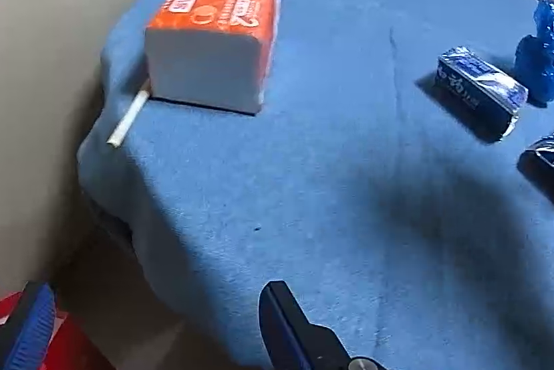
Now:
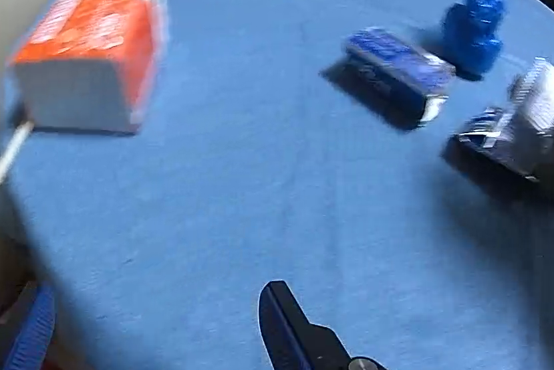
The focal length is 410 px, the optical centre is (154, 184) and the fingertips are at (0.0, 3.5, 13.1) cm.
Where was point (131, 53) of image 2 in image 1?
[266, 36]
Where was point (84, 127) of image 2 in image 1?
[202, 102]
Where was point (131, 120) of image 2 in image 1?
[258, 101]
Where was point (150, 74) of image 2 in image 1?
[269, 63]
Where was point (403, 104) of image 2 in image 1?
[489, 118]
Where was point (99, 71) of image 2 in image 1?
[237, 48]
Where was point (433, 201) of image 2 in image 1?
[511, 208]
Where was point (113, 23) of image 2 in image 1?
[246, 6]
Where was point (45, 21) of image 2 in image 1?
out of view
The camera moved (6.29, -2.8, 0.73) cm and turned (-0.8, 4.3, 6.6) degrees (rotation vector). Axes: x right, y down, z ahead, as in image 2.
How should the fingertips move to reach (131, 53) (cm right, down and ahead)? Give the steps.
Match in image 1: (266, 36)
Lens distortion: too large to triangulate
Depth: about 27.3 cm
Right of the camera: about -1.5 cm
Down from the camera: about -9.0 cm
Offset = (right, down, depth) - fingertips = (-1.5, -9.0, 27.3) - (0.0, 3.5, 13.1) = (-1.5, -12.5, 14.2) cm
Between the fingers? no
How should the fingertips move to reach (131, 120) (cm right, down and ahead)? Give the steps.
Match in image 1: (258, 101)
Lens distortion: small
Without the rotation = (258, 101) rotated by (0.8, -4.3, -6.6) degrees = (216, 87)
Parallax in x = 216 - 131 = 85 px
Pixels from centre = 216 - 154 = 62 px
Depth = (focal length * move right - pixels from centre * move ahead) / parallax = (410 * 6.29 - 62 * 0.73) / 85 = (2578.9 - 45.26) / 85 = 2533.64 / 85 = 29.8 cm
Right of the camera = (x - centre x) * depth / focal length = (131 - 154) * 29.8 / 410 = -1.7 cm
Down from the camera = (y - centre y) * depth / focal length = (120 - 184) * 29.8 / 410 = -4.7 cm
Offset = (right, down, depth) - fingertips = (-1.7, -4.7, 29.8) - (0.0, 3.5, 13.1) = (-1.7, -8.2, 16.7) cm
Between the fingers? no
